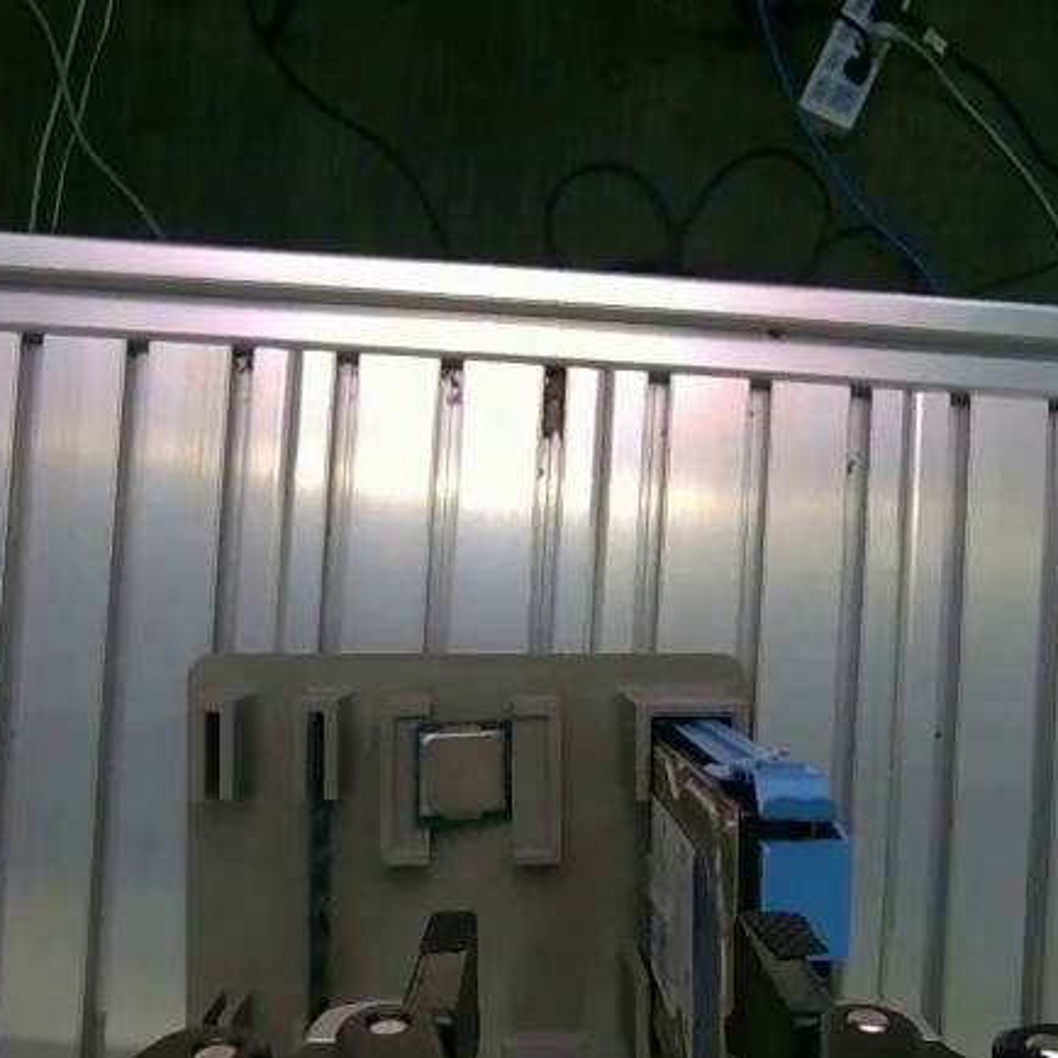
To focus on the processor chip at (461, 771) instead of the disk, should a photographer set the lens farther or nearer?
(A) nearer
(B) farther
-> (B) farther
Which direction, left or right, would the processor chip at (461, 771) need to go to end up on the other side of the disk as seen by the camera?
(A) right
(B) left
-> (A) right
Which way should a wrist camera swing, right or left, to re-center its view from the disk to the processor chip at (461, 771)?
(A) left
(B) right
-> (A) left
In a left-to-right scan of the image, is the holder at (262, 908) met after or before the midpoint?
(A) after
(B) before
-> (B) before
